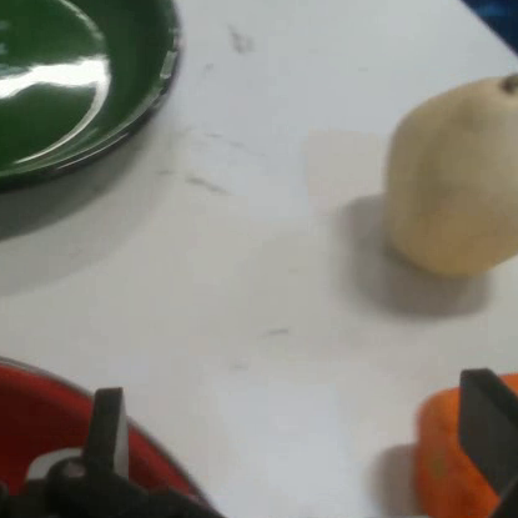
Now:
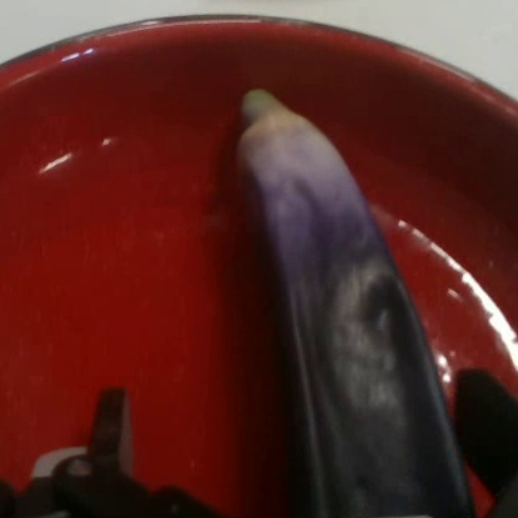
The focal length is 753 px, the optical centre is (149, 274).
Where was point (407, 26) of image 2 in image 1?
[66, 326]
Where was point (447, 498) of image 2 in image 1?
out of view
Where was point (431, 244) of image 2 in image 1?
out of view
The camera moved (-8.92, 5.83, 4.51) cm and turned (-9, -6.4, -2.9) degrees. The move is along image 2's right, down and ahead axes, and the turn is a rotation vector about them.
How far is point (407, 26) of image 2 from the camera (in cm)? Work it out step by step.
Match in image 1: (66, 326)
Lens distortion: small
Without the rotation = (66, 326) rotated by (9, 6.4, 2.9) degrees = (151, 205)
Disparity in x = 151 - 407 = -256 px
Pixels from centre = 151 - 149 = 2 px
Depth = (focal length · move right - pixels from centre · move ahead) / disparity = (753 · (-8.92) - 2 · 4.51) / (-256) = (-6716.76 - 9.02) / (-256) = -6725.78 / (-256) = 26.3 cm
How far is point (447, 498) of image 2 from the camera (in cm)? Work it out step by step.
Match in image 1: out of view, so can't triangulate
Depth ≈ 15.2 cm
